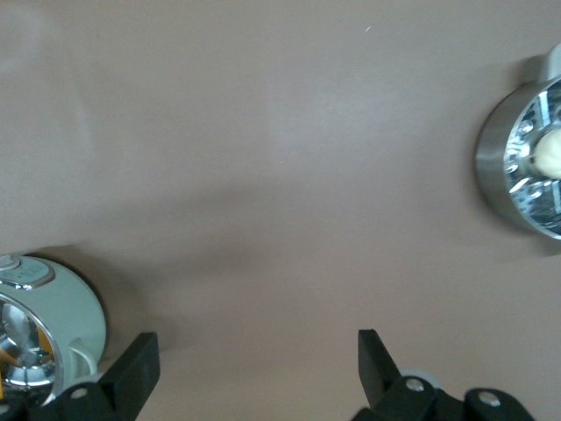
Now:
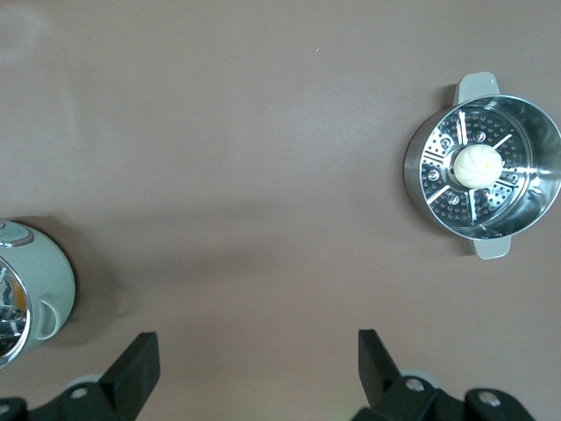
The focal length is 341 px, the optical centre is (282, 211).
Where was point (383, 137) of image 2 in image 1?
[449, 126]
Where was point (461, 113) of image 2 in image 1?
[542, 91]
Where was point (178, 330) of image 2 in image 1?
[224, 361]
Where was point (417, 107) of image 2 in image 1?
[488, 88]
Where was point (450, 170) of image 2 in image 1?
[529, 159]
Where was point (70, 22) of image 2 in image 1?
[74, 18]
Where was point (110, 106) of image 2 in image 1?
[128, 114]
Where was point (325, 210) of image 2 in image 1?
[385, 215]
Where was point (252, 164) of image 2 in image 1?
[298, 169]
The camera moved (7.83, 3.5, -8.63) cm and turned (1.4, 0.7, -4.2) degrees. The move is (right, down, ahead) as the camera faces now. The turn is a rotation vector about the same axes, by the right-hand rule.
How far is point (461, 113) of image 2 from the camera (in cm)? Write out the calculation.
In image 1: (542, 91)
Lens distortion: small
Without the rotation = (542, 91) rotated by (-1.4, -0.7, 4.2) degrees = (541, 120)
Disparity in x = 541 − 461 = 80 px
Pixels from centre = 541 − 282 = 259 px
Depth = (focal length × move right − pixels from centre × move ahead) ÷ disparity = (341 × 7.83 − 259 × (-8.63)) ÷ 80 = (2670.03 − (-2235.17)) ÷ 80 = 4905.2 ÷ 80 = 61.3 cm
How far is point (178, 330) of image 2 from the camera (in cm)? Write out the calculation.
In image 1: (224, 361)
Lens distortion: small
Without the rotation = (224, 361) rotated by (-1.4, -0.7, 4.2) degrees = (208, 367)
Disparity in y = 367 − 330 = 37 px
Pixels from centre = 367 − 211 = 156 px
Depth = (focal length × move down − pixels from centre × move ahead) ÷ disparity = (341 × 3.5 − 156 × (-8.63)) ÷ 37 = (1193.5 − (-1346.28)) ÷ 37 = 2539.78 ÷ 37 = 68.6 cm
